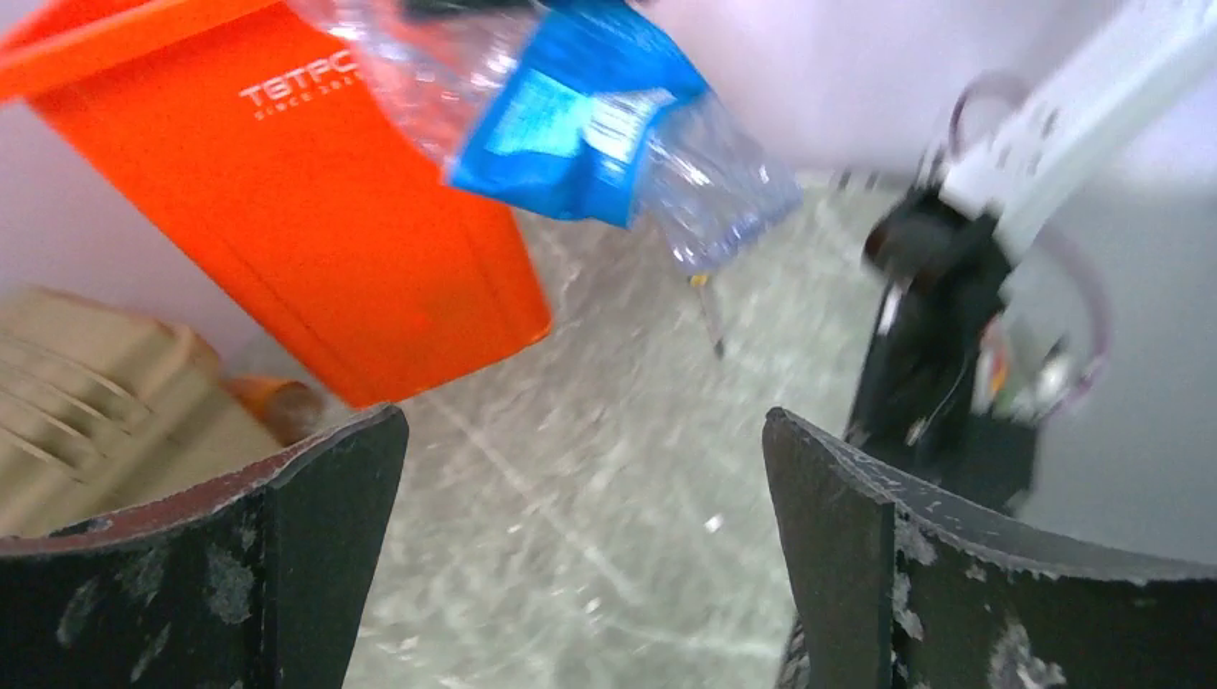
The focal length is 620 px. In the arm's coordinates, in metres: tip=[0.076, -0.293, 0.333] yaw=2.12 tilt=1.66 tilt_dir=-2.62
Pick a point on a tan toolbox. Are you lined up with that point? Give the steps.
Tan toolbox: pixel (124, 422)
Spot straight below the gripper: below the picture
Error right in the picture ≈ -0.373 m
Error up in the picture ≈ 0.167 m
Picture right, in the arm's axes = (cos(yaw), sin(yaw)) = (cos(2.12), sin(2.12)) = (-0.522, 0.853)
Picture up, in the arm's axes = (-sin(yaw), cos(yaw)) = (-0.853, -0.522)
Move = error right × picture right + error up × picture up = -0.373 × (-0.522, 0.853) + 0.167 × (-0.853, -0.522) = (0.052, -0.405) m
Goal = tip + move = (0.076, -0.293) + (0.052, -0.405) = (0.128, -0.698) m
Distance to move = √(0.052² + (-0.405)²) = 0.408 m
Lined up (within 0.02 m)? 0.408 ≥ 0.02, so no
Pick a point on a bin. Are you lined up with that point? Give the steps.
Bin: pixel (208, 99)
Spot straight below the gripper: below the picture
Error right in the picture ≈ -0.256 m
Error up in the picture ≈ 0.295 m
Picture right, in the arm's axes = (cos(yaw), sin(yaw)) = (cos(2.12), sin(2.12)) = (-0.522, 0.853)
Picture up, in the arm's axes = (-sin(yaw), cos(yaw)) = (-0.853, -0.522)
Move = error right × picture right + error up × picture up = -0.256 × (-0.522, 0.853) + 0.295 × (-0.853, -0.522) = (-0.118, -0.372) m
Goal = tip + move = (0.076, -0.293) + (-0.118, -0.372) = (-0.042, -0.665) m
Distance to move = √((-0.118)² + (-0.372)²) = 0.390 m
Lined up (within 0.02 m)? 0.390 ≥ 0.02, so no
